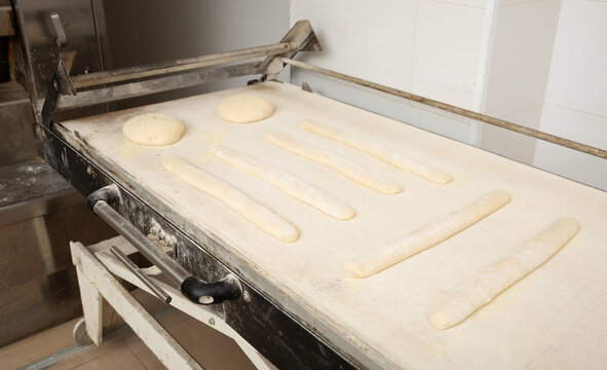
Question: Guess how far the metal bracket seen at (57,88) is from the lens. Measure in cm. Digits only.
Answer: 248.2

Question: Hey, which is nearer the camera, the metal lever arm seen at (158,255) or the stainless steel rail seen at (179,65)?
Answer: metal lever arm

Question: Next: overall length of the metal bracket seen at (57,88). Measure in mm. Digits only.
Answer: 234

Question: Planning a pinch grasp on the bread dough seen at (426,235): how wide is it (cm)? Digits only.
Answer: 4.8

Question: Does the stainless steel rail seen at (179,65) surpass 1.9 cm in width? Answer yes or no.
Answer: Yes.

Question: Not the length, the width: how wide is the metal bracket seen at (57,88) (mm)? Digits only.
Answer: 81

